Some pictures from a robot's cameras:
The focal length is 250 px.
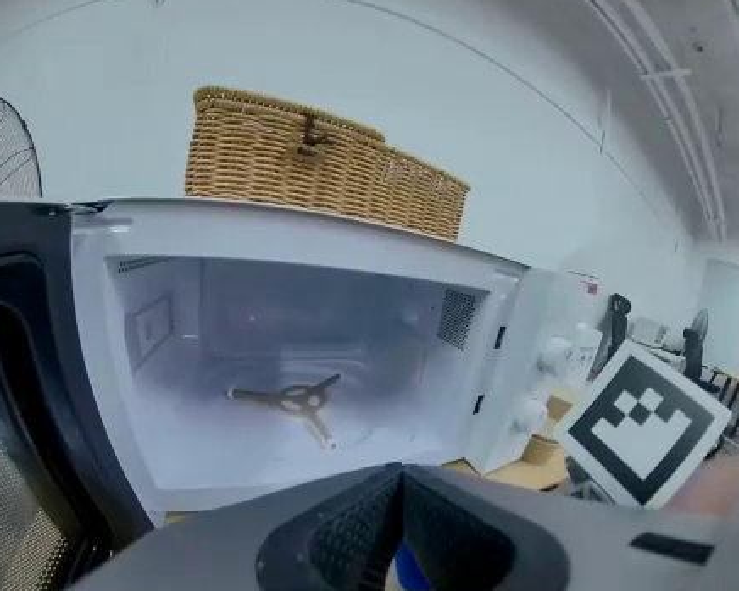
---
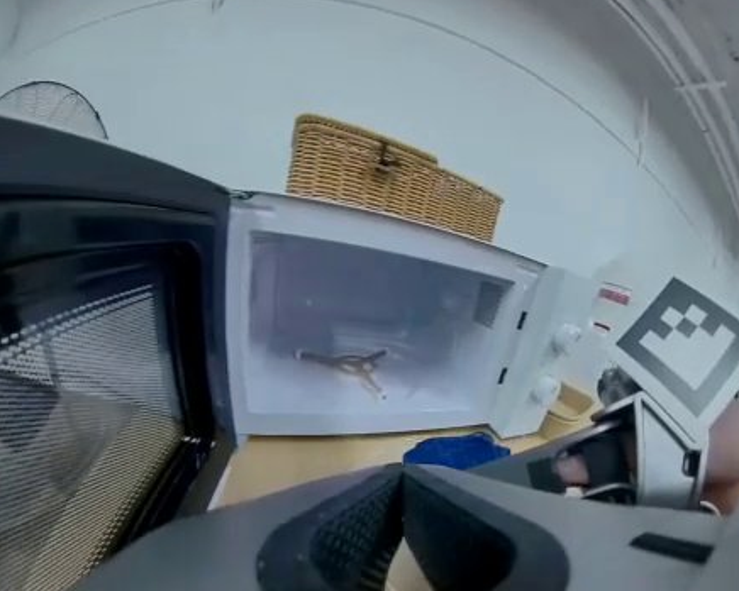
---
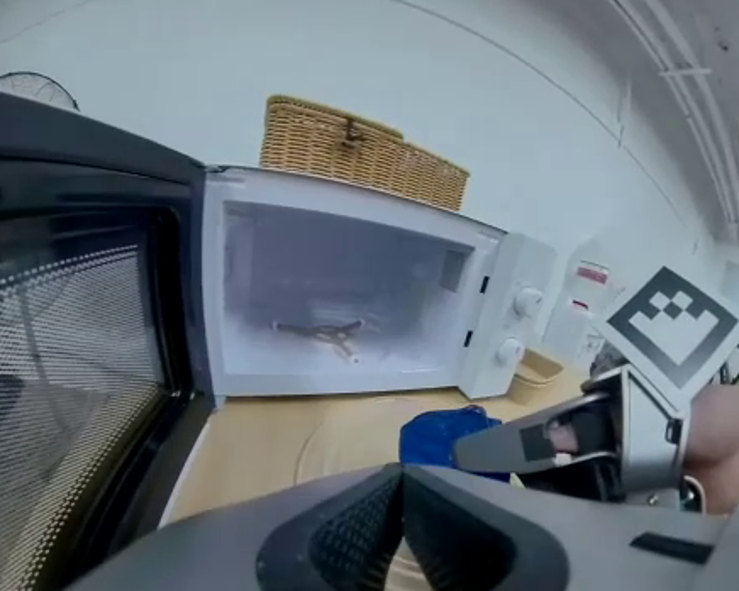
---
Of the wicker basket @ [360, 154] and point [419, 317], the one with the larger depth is point [419, 317].
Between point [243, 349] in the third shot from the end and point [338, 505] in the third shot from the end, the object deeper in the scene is point [243, 349] in the third shot from the end.
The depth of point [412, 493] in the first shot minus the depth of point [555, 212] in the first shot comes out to -121.8 cm.
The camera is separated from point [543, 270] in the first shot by 21.1 cm.
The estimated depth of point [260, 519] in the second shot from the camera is 5.5 cm.
